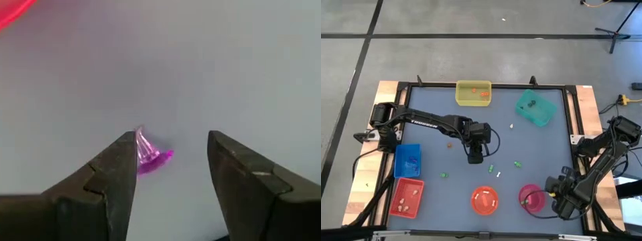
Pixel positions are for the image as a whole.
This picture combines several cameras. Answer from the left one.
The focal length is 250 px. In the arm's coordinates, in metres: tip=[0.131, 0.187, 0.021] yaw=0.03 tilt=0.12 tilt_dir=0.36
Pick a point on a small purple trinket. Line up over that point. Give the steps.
Small purple trinket: pixel (148, 153)
Spot straight below the gripper: (165, 117)
Error right in the picture ~ -0.009 m
Error up in the picture ~ -0.021 m
Picture right, in the arm's axes = (cos(yaw), sin(yaw)) = (cos(0.03), sin(0.03)) = (1.000, 0.030)
Picture up, in the arm's axes = (-sin(yaw), cos(yaw)) = (-0.030, 1.000)
Move = error right * picture right + error up * picture up = -0.009 * (1.000, 0.030) + (-0.021) * (-0.030, 1.000) = (-0.008, -0.021) m
Target = tip + move = (0.131, 0.187) + (-0.008, -0.021) = (0.123, 0.166) m
Length of the move = sqrt((-0.008)**2 + (-0.021)**2) = 0.022 m
Already lined up (within 0.02 m)? 0.022 >= 0.02, so no
